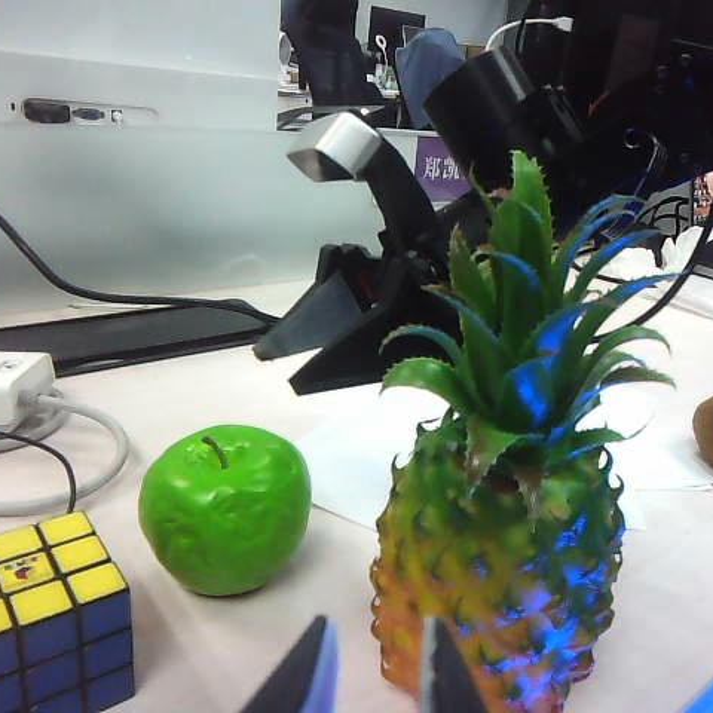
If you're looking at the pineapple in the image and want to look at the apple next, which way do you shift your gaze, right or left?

left

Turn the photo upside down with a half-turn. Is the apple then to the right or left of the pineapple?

right

